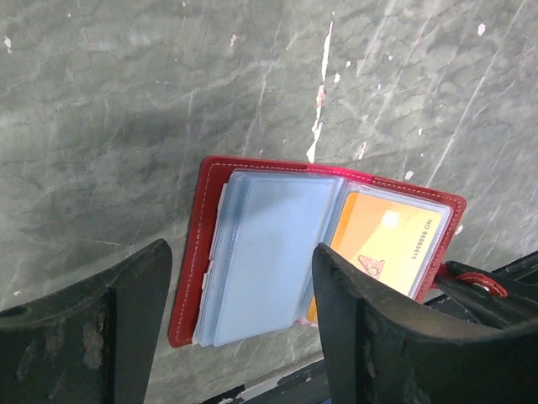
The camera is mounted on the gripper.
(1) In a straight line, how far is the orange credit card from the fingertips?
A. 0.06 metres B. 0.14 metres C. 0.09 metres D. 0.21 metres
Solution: C.
